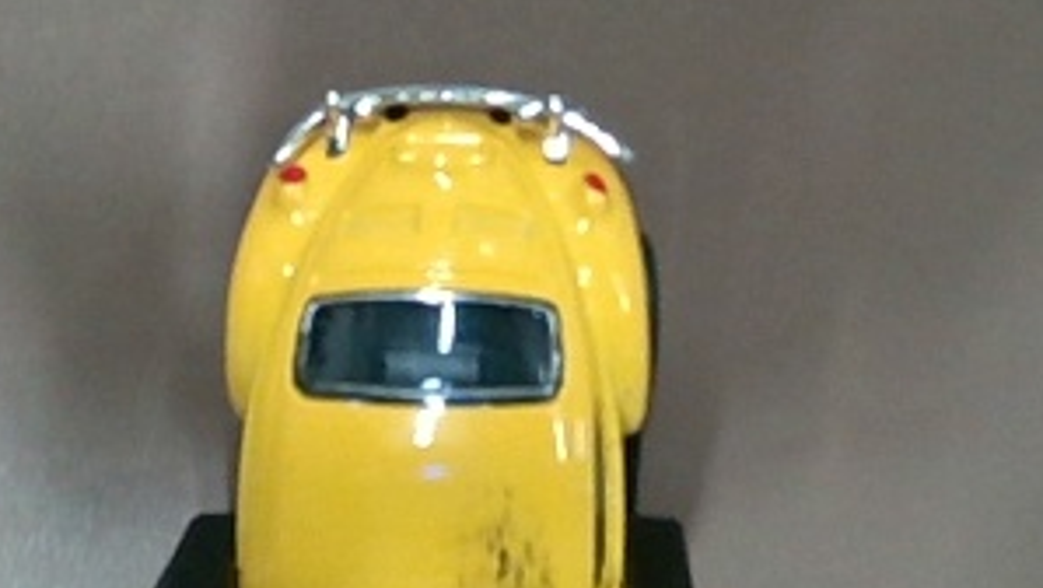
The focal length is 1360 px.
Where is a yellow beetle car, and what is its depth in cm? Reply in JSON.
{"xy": [439, 306], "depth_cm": 13.4}
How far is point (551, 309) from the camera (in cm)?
13.6
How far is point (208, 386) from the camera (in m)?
0.163
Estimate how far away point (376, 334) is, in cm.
13.4
